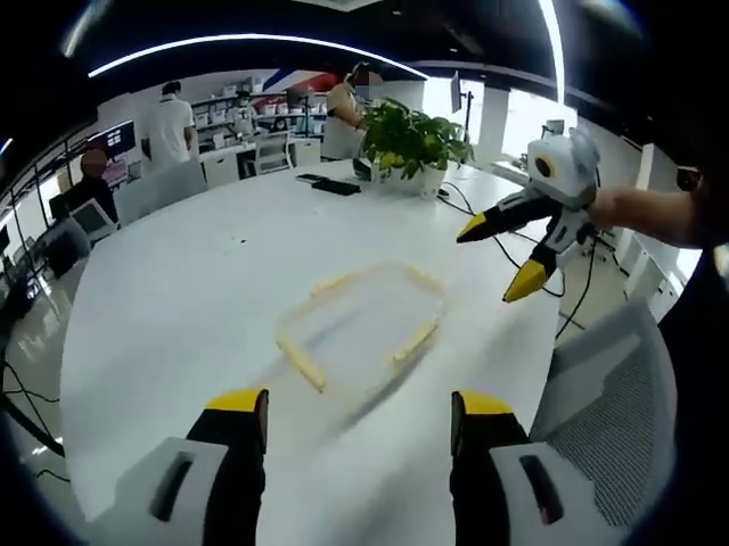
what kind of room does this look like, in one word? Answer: office
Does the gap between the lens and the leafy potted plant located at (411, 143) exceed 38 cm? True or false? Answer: True
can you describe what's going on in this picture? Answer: a see-through object with yellowish strips around its edges sits on a big white table, with a gripper's black and yellow fingers in front of it. someone on the right is holding another gripper with yellow tips. farther back there's a leafy plant, and several people are around the desks and shelves.
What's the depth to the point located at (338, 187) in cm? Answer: 75
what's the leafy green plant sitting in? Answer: the leafy green plant is in a white planter.
